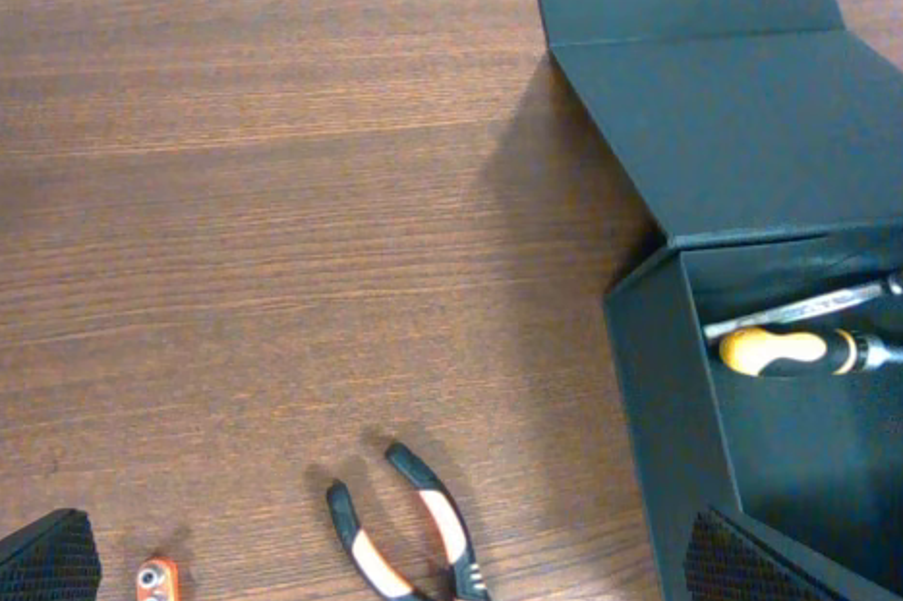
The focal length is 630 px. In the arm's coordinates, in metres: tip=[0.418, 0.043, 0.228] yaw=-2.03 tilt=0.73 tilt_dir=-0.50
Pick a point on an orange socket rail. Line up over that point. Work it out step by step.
Orange socket rail: pixel (151, 590)
Going straight down, the gripper lands at: (377, 505)
Gap right in the picture ≈ -0.108 m
Gap up in the picture ≈ -0.040 m
Picture right, in the arm's axes = (cos(yaw), sin(yaw)) = (cos(-2.03), sin(-2.03)) = (-0.443, -0.896)
Picture up, in the arm's axes = (-sin(yaw), cos(yaw)) = (0.896, -0.443)
Move = gap right × picture right + gap up × picture up = -0.108 × (-0.443, -0.896) + (-0.040) × (0.896, -0.443) = (0.012, 0.114) m
Goal = tip + move = (0.418, 0.043) + (0.012, 0.114) = (0.430, 0.157) m
Length of the move = √(0.012² + 0.114²) = 0.115 m
Lined up to begin with (within 0.02 m)? 0.115 ≥ 0.02, so no
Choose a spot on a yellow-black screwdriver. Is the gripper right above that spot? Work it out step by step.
Yellow-black screwdriver: pixel (830, 352)
Going straight down, the gripper lands at: (377, 505)
Gap right in the picture ≈ 0.238 m
Gap up in the picture ≈ 0.079 m
Picture right, in the arm's axes = (cos(yaw), sin(yaw)) = (cos(-2.03), sin(-2.03)) = (-0.443, -0.896)
Picture up, in the arm's axes = (-sin(yaw), cos(yaw)) = (0.896, -0.443)
Move = gap right × picture right + gap up × picture up = 0.238 × (-0.443, -0.896) + 0.079 × (0.896, -0.443) = (-0.035, -0.248) m
Goal = tip + move = (0.418, 0.043) + (-0.035, -0.248) = (0.383, -0.205) m
Length of the move = √((-0.035)² + (-0.248)²) = 0.250 m
Lined up (within 0.02 m)? 0.250 ≥ 0.02, so no
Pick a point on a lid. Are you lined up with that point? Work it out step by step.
Lid: pixel (778, 140)
Going straight down, the gripper lands at: (377, 505)
Gap right in the picture ≈ 0.211 m
Gap up in the picture ≈ 0.189 m
Picture right, in the arm's axes = (cos(yaw), sin(yaw)) = (cos(-2.03), sin(-2.03)) = (-0.443, -0.896)
Picture up, in the arm's axes = (-sin(yaw), cos(yaw)) = (0.896, -0.443)
Move = gap right × picture right + gap up × picture up = 0.211 × (-0.443, -0.896) + 0.189 × (0.896, -0.443) = (0.076, -0.273) m
Goal = tip + move = (0.418, 0.043) + (0.076, -0.273) = (0.494, -0.230) m
Length of the move = √(0.076² + (-0.273)²) = 0.283 m
Lined up (within 0.02 m)? 0.283 ≥ 0.02, so no
